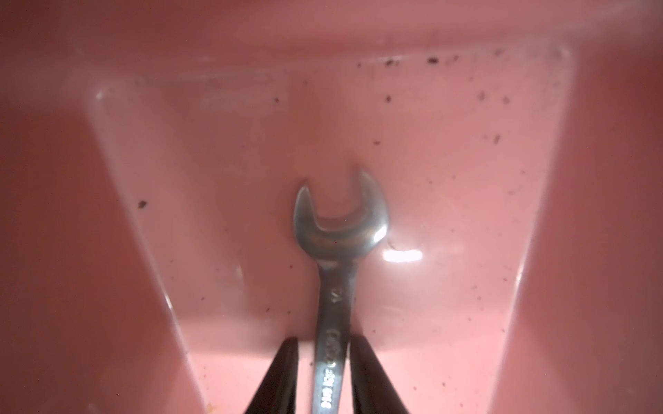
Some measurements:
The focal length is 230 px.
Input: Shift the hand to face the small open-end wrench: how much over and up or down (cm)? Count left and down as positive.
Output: (-0.2, -4.7)
